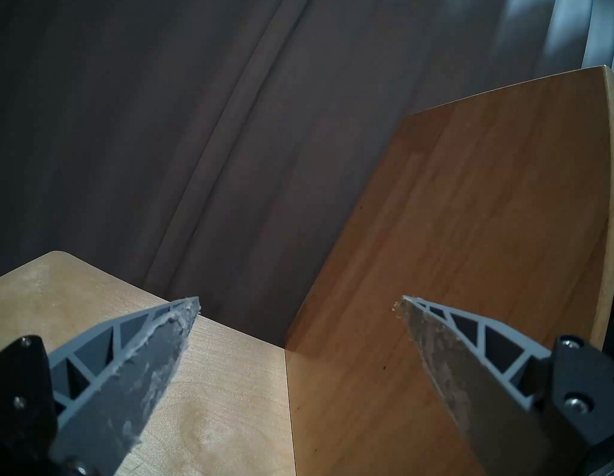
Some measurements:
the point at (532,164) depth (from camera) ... 16.5 centimeters.
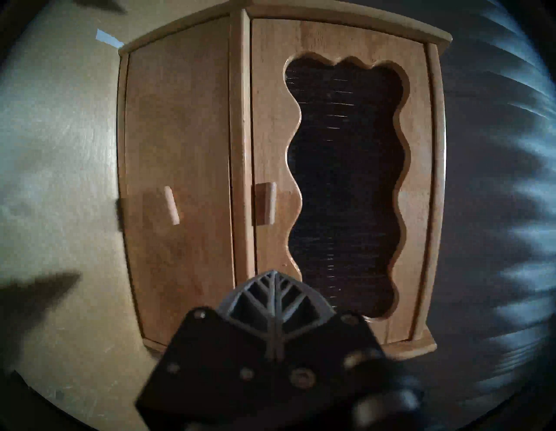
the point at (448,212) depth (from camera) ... 96.0 centimeters.
